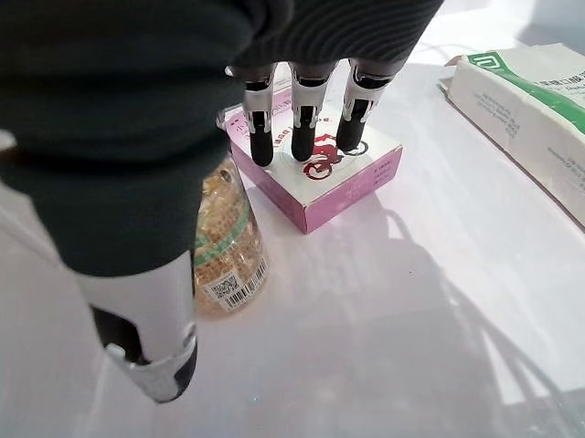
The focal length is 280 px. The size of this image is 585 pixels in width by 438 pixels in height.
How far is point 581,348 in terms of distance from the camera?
9.6 centimetres

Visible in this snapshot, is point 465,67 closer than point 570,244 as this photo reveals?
No

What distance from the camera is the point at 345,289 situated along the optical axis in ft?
0.395

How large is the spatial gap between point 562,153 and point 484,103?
0.182 ft

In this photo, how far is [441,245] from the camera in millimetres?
127

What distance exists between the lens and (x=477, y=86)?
6.57 inches

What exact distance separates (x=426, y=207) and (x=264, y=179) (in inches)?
3.26

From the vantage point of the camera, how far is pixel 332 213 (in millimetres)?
141

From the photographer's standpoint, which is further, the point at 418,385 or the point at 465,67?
the point at 465,67

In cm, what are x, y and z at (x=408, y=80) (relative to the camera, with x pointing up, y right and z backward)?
(10.7, 9.1, -21.3)

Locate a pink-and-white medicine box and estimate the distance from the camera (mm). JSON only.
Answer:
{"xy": [343, 178], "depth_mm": 131}

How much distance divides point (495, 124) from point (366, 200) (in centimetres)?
8.9

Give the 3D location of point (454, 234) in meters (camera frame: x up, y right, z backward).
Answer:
(-0.006, 0.076, -0.129)

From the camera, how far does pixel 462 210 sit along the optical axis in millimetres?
137

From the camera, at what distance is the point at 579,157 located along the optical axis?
0.386 feet

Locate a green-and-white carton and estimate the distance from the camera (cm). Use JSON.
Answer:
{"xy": [526, 114], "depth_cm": 13.9}

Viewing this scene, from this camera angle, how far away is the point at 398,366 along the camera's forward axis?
3.98 inches

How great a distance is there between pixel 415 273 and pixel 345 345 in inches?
1.69

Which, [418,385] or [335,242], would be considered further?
[335,242]
